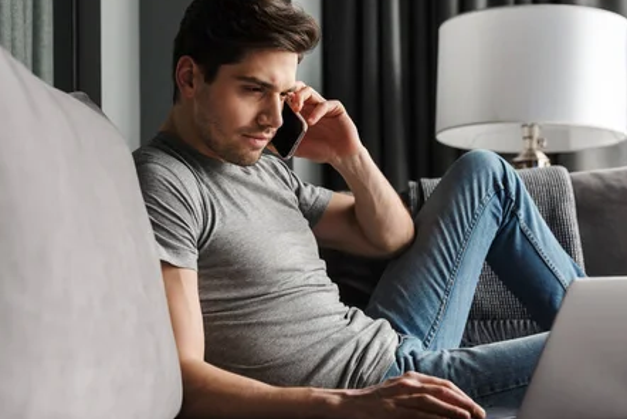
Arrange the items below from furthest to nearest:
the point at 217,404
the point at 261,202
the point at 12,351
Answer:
the point at 261,202 → the point at 217,404 → the point at 12,351

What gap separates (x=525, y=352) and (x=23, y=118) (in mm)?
906

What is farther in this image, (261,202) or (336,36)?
(336,36)

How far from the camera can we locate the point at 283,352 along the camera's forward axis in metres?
1.48

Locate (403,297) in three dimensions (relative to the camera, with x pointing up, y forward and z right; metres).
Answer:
(-0.16, 1.83, 0.16)

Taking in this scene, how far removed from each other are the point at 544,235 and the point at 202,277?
2.32 ft

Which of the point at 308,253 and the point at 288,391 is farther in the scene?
the point at 308,253

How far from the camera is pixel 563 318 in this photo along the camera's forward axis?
0.97 m

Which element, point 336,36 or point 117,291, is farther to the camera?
point 336,36

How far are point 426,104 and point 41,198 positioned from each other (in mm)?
2603

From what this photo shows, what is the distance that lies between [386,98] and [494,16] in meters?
0.60

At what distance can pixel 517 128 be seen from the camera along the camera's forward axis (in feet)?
10.4

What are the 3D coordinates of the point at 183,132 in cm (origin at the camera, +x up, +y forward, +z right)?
(12, 156, -20)

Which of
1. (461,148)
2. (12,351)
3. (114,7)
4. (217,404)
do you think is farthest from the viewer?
(461,148)

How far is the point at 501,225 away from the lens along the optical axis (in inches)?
74.3

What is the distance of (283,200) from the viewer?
1.68m

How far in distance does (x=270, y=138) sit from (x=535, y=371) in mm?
715

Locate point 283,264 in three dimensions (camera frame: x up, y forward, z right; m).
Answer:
(-0.08, 1.54, -0.05)

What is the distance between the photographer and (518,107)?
2677mm

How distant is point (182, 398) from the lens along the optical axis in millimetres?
1138

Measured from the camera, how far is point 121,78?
277 cm

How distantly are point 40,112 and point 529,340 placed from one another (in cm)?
89

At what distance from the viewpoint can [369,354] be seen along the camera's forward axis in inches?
60.4
